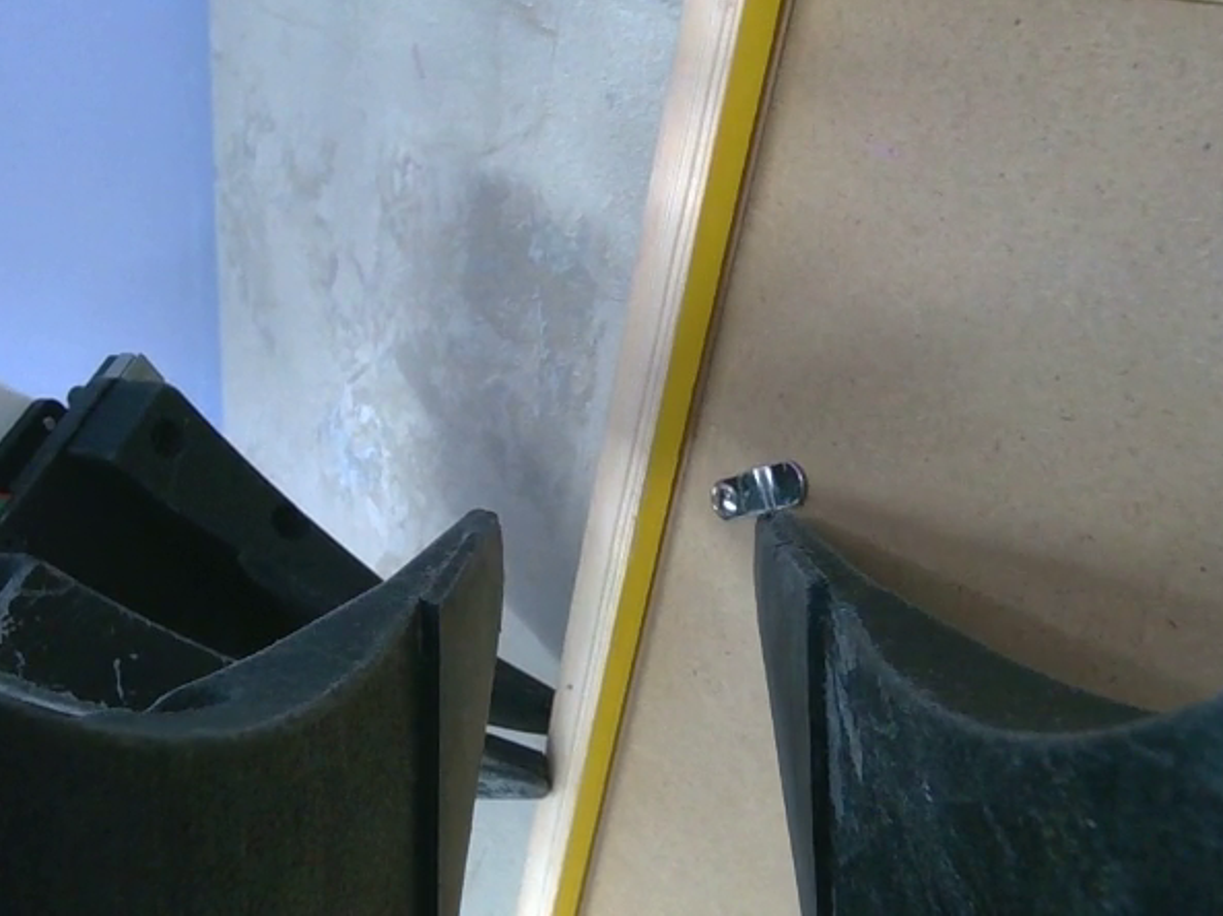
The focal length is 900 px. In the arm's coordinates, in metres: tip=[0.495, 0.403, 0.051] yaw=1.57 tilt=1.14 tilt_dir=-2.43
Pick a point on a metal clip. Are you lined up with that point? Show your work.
Metal clip: at (766, 492)
Spot straight below the gripper: (736, 509)
Error right in the image ≈ 0.009 m
Error up in the image ≈ 0.005 m
Image right, in the arm's axes = (cos(yaw), sin(yaw)) = (cos(1.57), sin(1.57)) = (0.001, 1.000)
Image up, in the arm's axes = (-sin(yaw), cos(yaw)) = (-1.000, 0.001)
Move = error right × image right + error up × image up = 0.009 × (0.001, 1.000) + 0.005 × (-1.000, 0.001) = (-0.005, 0.009) m
New position = tip + move = (0.495, 0.403) + (-0.005, 0.009) = (0.490, 0.412) m
Length of the move = √((-0.005)² + 0.009²) = 0.010 m
Lined up (within 0.02 m)? 0.010 < 0.02, so yes
